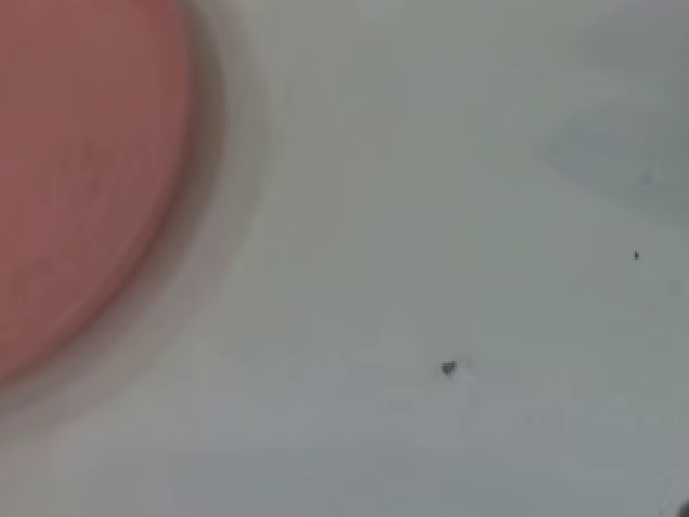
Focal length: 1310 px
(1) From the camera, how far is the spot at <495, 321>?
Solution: 40.1 cm.
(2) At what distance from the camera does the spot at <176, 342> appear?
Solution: 44.1 cm.
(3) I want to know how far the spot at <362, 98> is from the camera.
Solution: 45.3 cm.
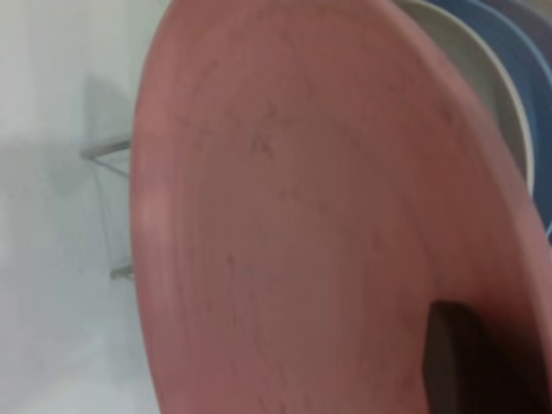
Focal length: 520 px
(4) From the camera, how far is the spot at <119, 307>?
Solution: 38.0 cm.
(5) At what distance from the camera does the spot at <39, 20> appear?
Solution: 33.4 cm.
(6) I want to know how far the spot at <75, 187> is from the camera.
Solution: 35.6 cm.
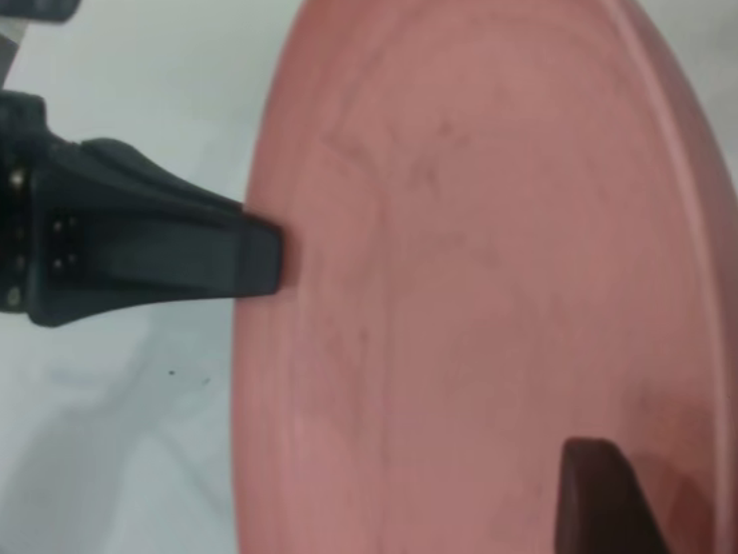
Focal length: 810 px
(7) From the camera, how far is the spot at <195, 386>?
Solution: 48.5 cm.
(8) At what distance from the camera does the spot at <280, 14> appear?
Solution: 54.5 cm.
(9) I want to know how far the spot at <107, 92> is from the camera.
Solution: 66.5 cm.
